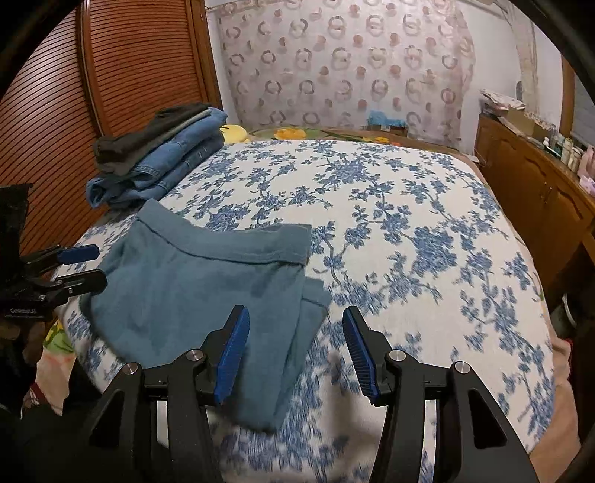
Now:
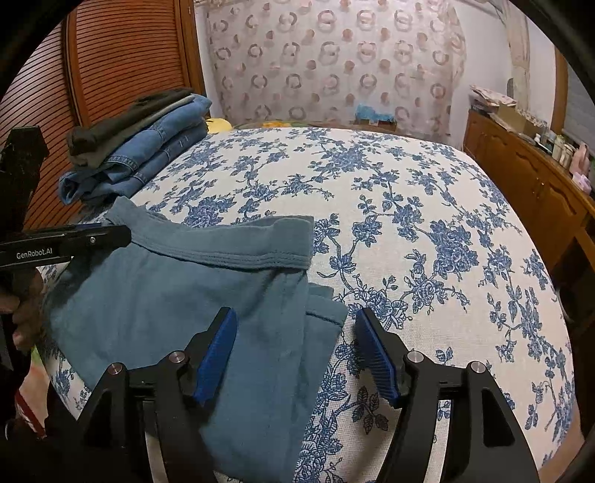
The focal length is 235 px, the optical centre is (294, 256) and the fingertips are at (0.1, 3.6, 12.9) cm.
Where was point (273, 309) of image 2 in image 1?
[275, 292]
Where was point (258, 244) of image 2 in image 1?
[266, 244]
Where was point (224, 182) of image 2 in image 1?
[239, 193]
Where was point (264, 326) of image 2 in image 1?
[267, 305]
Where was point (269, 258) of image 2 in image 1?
[274, 255]
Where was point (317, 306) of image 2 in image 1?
[310, 294]
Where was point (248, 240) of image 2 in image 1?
[259, 241]
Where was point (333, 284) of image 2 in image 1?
[324, 278]
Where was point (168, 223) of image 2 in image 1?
[192, 227]
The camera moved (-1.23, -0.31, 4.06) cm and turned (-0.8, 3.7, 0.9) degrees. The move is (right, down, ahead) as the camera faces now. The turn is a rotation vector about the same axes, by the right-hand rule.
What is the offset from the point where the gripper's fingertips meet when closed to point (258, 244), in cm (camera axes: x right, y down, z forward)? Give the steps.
Same point in image 1: (266, 244)
Lens distortion: small
With the camera's turn undone = (266, 244) rotated by (0.8, -3.7, -0.9) degrees = (250, 241)
Shift in x = 250 − 258 = -8 px, too small to triangulate
Estimated depth ≈ 15.3 cm
Right of the camera = (x − centre x) × depth / focal length = (258 − 294) × 15.3 / 235 = -2.3 cm
Down from the camera = (y − centre y) × depth / focal length = (244 − 256) × 15.3 / 235 = -0.8 cm
From the fingertips = (right, down, depth) − fingertips = (-2.3, -0.8, 15.3) − (0.1, 3.6, 12.9) = (-2.4, -4.4, 2.4) cm
Between the fingers? no
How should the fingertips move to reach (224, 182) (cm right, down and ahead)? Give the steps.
Same point in image 1: (239, 193)
Lens distortion: small
With the camera's turn undone = (239, 193) rotated by (0.8, -3.7, -0.9) degrees = (221, 189)
Shift in y = 189 − 182 = 7 px, too small to triangulate
Estimated depth ≈ 25.1 cm
Right of the camera ≈ -8.1 cm
Down from the camera ≈ -8.4 cm
From the fingertips = (right, down, depth) − fingertips = (-8.1, -8.4, 25.1) − (0.1, 3.6, 12.9) = (-8.2, -12.0, 12.2) cm
Between the fingers? no
